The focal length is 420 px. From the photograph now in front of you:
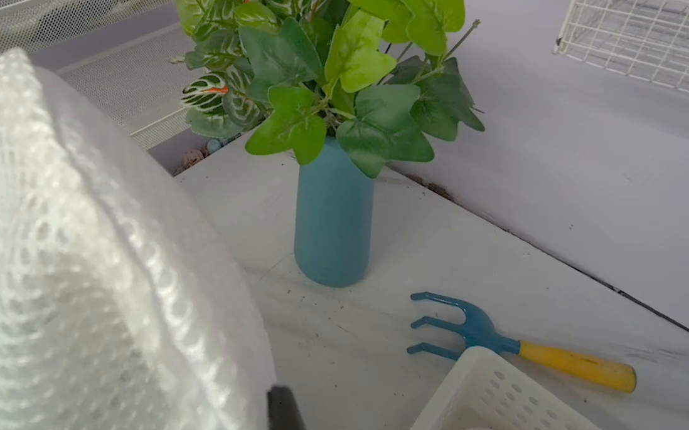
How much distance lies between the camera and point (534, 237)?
2.099 feet

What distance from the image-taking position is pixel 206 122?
36.7 centimetres

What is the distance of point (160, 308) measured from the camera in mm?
70

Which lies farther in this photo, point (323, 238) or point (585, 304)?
point (585, 304)

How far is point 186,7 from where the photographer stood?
12.10 inches

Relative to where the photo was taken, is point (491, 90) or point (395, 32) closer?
point (395, 32)

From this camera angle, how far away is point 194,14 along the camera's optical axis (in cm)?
31.0

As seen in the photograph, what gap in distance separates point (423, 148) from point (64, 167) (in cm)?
25.9

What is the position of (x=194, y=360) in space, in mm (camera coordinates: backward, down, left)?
(-70, 23, 26)

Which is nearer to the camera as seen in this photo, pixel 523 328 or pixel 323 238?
pixel 323 238

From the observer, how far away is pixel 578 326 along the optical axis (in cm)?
56.6

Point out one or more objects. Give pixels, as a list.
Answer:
- mesh (20, 293)

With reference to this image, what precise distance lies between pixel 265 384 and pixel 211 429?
1.4 centimetres

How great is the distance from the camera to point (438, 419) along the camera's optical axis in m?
0.408

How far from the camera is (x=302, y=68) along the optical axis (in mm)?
302

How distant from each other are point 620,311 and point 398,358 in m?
0.267

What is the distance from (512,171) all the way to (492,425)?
0.940ft

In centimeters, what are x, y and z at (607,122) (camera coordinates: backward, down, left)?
(-50.8, -9.4, -26.6)
